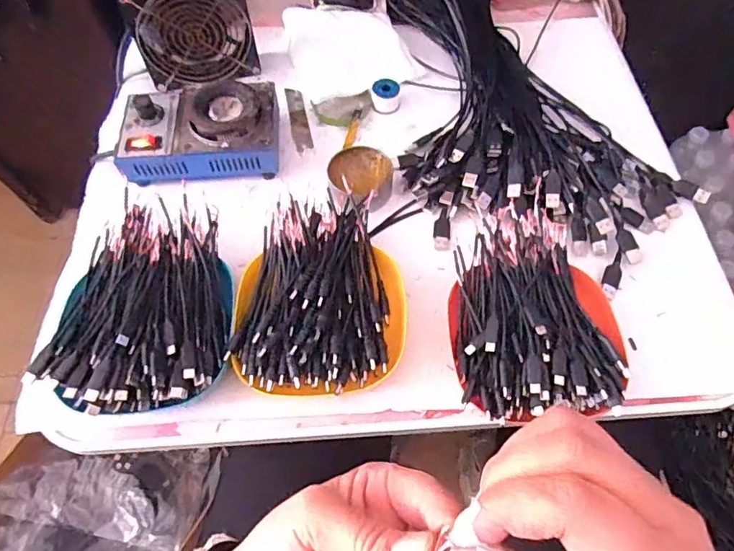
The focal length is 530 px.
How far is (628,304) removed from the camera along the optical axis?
1.501 ft

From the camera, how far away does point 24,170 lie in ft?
3.723

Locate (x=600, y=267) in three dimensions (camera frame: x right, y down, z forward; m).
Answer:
(0.213, -0.007, 0.469)

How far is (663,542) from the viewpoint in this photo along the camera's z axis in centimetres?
15.7

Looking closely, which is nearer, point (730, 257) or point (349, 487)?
point (349, 487)

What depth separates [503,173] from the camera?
0.493 m

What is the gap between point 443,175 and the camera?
50.9 cm

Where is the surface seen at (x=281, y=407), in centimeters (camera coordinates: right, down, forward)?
(-6.7, 10.4, 41.9)

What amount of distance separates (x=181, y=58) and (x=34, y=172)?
762mm

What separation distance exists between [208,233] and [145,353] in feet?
0.389

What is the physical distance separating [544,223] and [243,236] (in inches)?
11.56

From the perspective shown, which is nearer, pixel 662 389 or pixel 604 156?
pixel 662 389

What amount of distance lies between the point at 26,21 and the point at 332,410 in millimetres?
727

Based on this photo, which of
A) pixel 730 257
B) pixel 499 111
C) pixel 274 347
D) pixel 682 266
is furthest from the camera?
pixel 730 257

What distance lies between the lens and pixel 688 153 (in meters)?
0.917

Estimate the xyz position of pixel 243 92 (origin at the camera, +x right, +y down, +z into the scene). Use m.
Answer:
(-0.118, -0.176, 0.513)

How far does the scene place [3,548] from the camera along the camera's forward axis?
67.5 cm

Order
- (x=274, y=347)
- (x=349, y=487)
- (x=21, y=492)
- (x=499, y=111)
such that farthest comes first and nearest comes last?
(x=21, y=492)
(x=499, y=111)
(x=274, y=347)
(x=349, y=487)

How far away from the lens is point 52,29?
0.803m

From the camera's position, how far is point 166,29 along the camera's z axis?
54.3 centimetres

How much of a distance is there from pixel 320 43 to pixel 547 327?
0.429 m

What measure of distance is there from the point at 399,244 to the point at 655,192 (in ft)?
0.853

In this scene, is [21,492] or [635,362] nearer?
[635,362]
